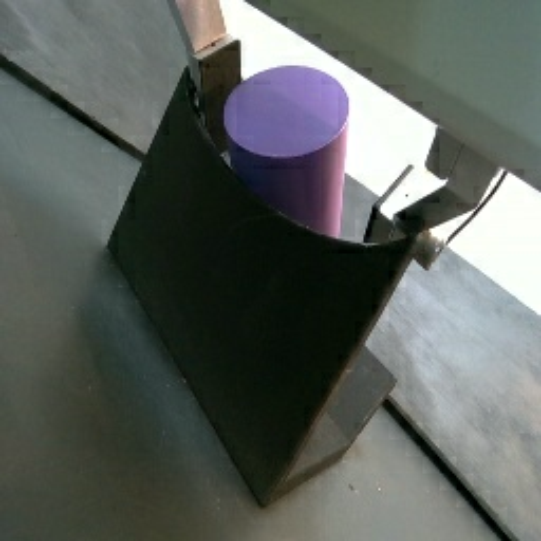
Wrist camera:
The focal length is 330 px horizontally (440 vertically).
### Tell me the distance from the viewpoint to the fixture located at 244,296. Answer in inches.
4.6 in

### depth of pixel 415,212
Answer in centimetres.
9.7 cm

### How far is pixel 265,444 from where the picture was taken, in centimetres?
10.5 cm

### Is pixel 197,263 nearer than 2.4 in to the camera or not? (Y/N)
N

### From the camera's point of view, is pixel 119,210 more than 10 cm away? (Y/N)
Y

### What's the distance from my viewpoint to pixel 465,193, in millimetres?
86 mm

